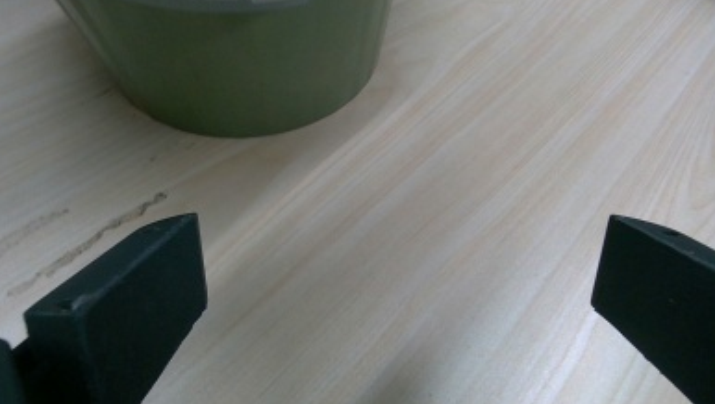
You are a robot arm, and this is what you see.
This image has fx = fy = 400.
Q1. For this image, is point <75, 117> less than 160 millimeters away from the camera? Return JSON.
A1. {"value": false}

Q2. For this image, is point <569, 65> less than 500 millimeters away from the camera? Return JSON.
A2. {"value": true}

Q3. For this image, is point <134, 19> less than 91 millimeters away from the camera? Return JSON.
A3. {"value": false}

Q4. For this image, is point <484, 151> less than 300 millimeters away from the camera? Return JSON.
A4. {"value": true}

Q5. For this image, is point <426, 104> less than 200 millimeters away from the camera? Return JSON.
A5. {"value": false}

Q6. For this image, is point <562, 314> less than 280 millimeters away from the camera? Return JSON.
A6. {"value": true}

